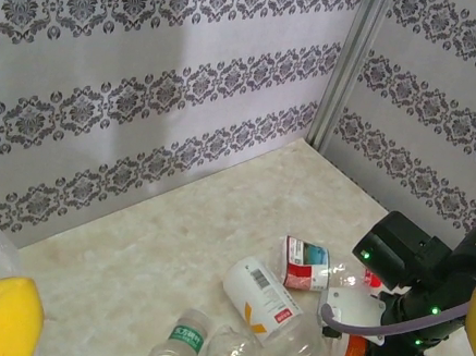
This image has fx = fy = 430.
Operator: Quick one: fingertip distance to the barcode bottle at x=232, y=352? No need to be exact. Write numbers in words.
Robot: forty-four centimetres
